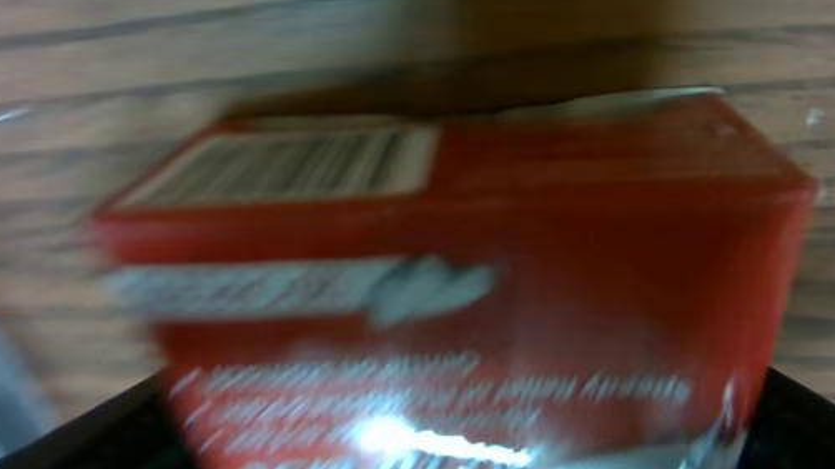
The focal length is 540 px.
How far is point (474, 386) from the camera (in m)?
0.06
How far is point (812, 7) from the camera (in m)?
0.07
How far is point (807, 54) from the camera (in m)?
0.07
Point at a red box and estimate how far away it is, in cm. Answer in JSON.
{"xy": [484, 291], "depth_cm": 5.4}
